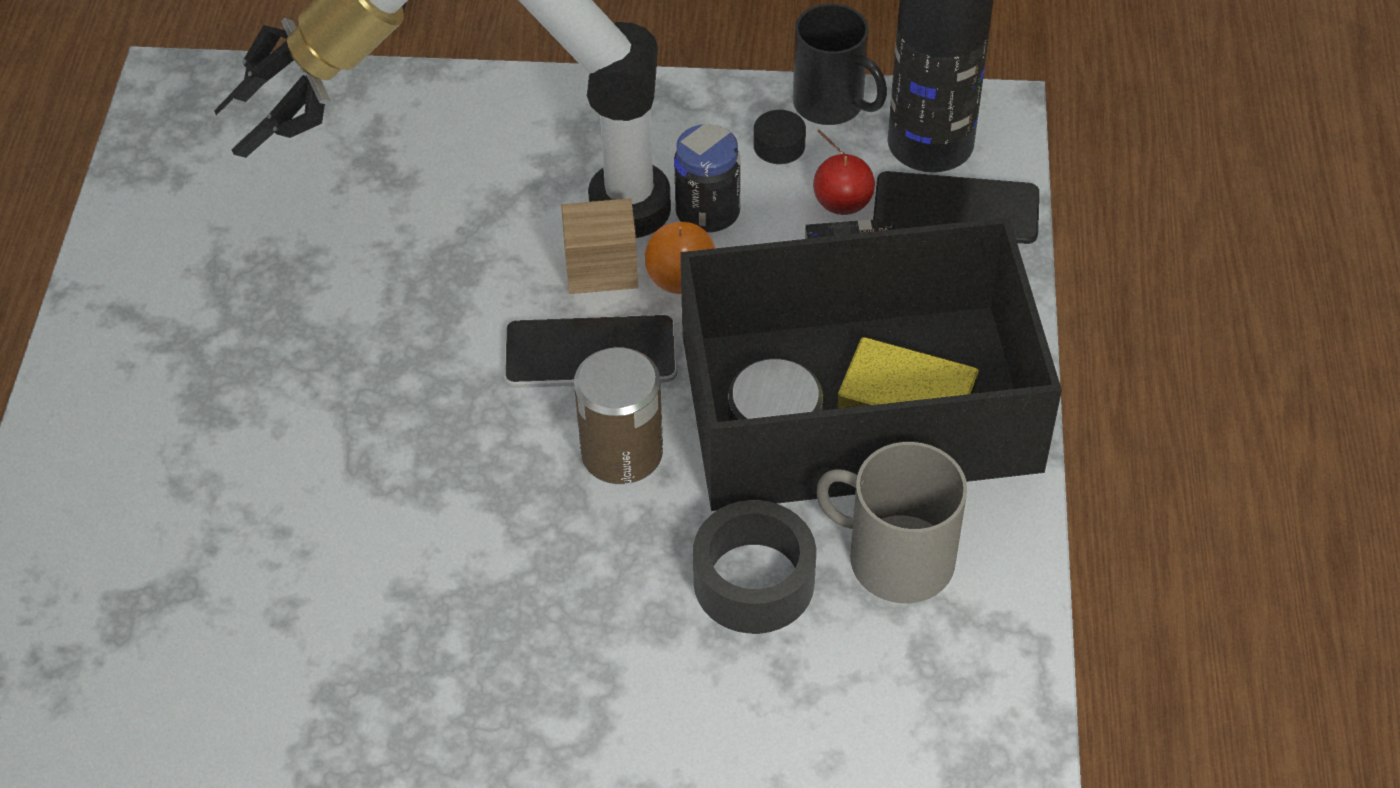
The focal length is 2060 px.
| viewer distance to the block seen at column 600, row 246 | 1.92 meters |
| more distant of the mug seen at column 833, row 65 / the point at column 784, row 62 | the point at column 784, row 62 |
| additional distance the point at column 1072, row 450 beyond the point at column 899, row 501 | 0.84 meters |
